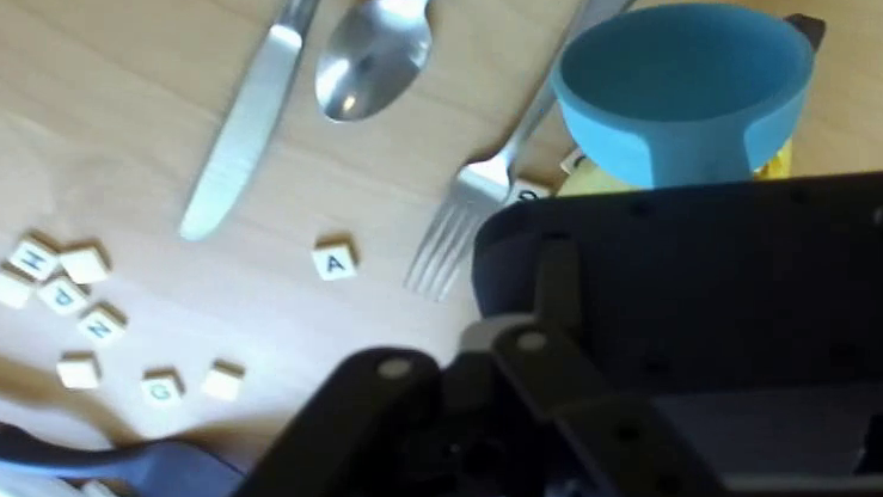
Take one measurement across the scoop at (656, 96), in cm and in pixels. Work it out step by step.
True span ≈ 6.1 cm
Edge pixels: (557, 104), (809, 85)
Span in the image = √((809 - 557)² + (104 - 85)²) = 253 px
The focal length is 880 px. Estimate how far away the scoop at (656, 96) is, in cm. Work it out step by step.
Depth = focal length × true span / span in the image = 880 × 6.1 / 253 = 21.2 cm
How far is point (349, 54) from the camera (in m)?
0.397
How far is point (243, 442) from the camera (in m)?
0.528
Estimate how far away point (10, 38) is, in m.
0.399
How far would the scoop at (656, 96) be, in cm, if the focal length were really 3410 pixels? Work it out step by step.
Depth = focal length × true span / span in the image = 3410 × 6.1 / 253 = 82.2 cm
